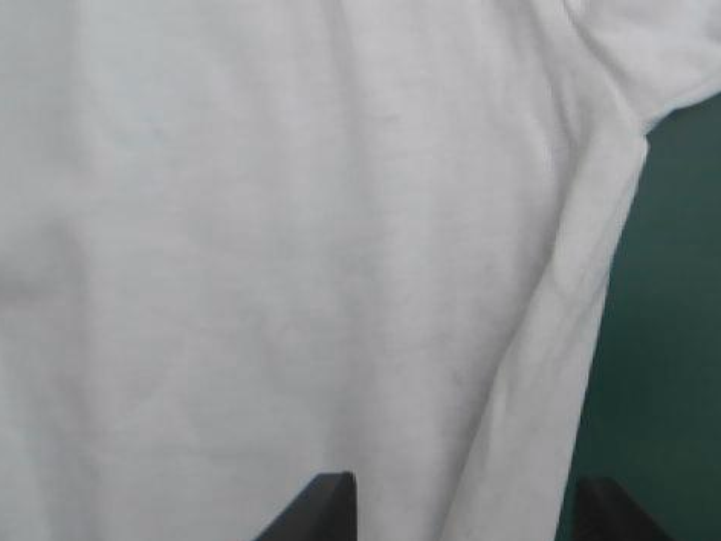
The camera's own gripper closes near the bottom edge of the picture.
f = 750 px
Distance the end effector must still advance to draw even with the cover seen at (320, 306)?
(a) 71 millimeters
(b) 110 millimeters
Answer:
a
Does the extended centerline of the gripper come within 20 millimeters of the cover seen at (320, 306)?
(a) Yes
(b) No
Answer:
b
